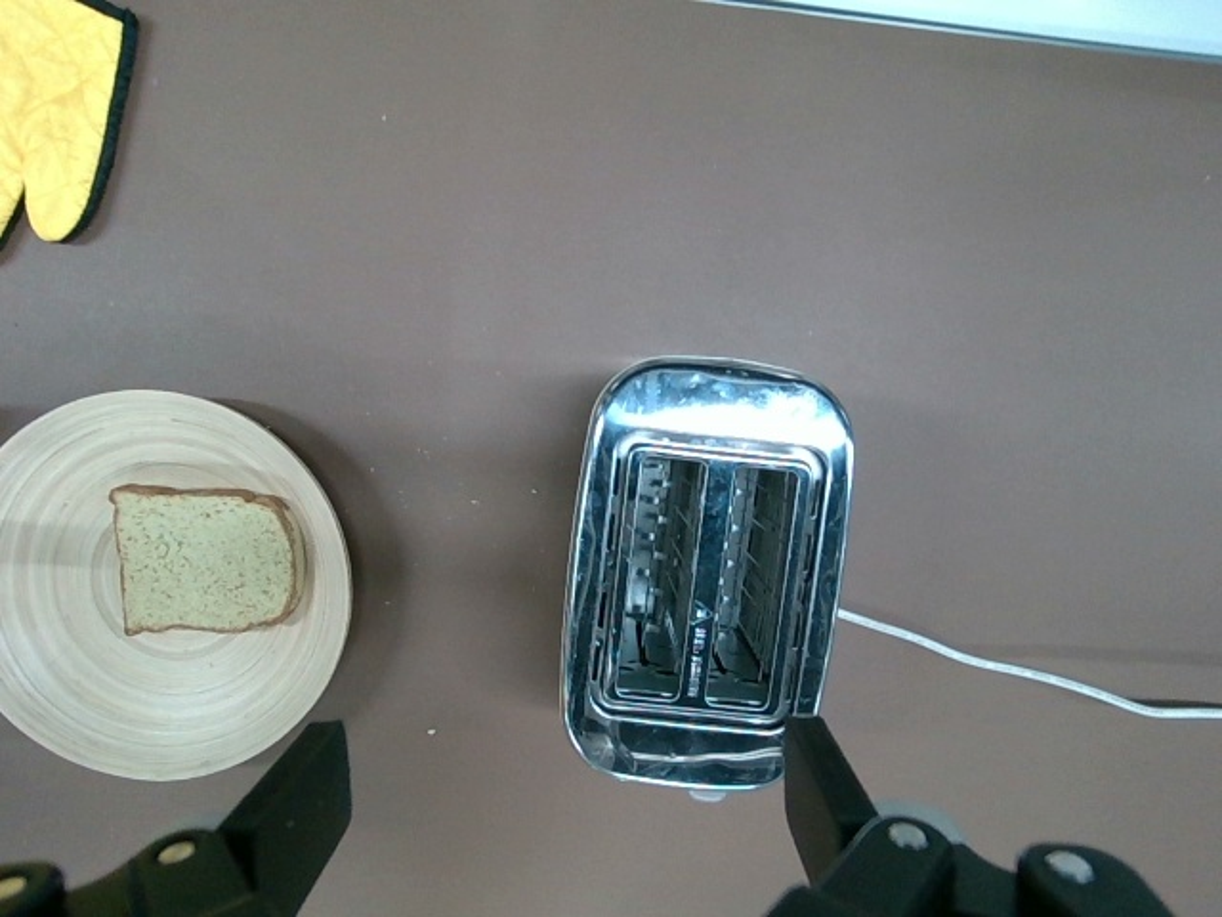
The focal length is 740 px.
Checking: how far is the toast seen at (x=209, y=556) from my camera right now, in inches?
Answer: 22in.
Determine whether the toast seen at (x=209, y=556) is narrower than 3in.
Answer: No.
